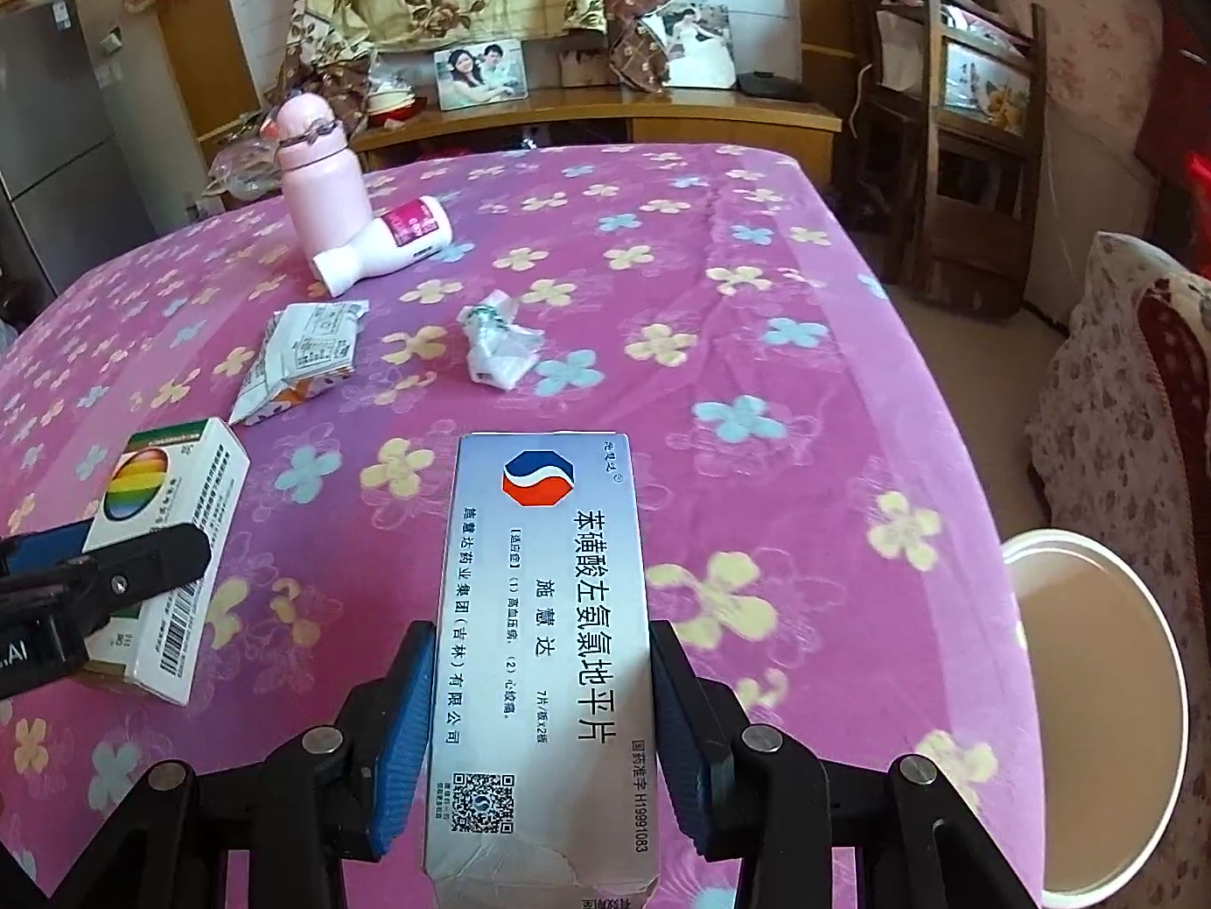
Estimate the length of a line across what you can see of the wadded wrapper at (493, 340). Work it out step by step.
Real span ≈ 4.9 cm
Edges: (466, 306), (523, 377)
Span in the image = sqrt((523 - 466)^2 + (377 - 306)^2) = 91 px
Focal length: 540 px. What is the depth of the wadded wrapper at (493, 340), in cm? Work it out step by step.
Depth = focal length * real span / span in the image = 540 * 4.9 / 91 = 29.1 cm
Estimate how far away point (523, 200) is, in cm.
48.2
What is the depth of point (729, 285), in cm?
32.7
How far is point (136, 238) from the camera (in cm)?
142.9
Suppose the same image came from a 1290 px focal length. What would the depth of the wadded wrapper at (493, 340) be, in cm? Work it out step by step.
Depth = focal length * real span / span in the image = 1290 * 4.9 / 91 = 69.5 cm
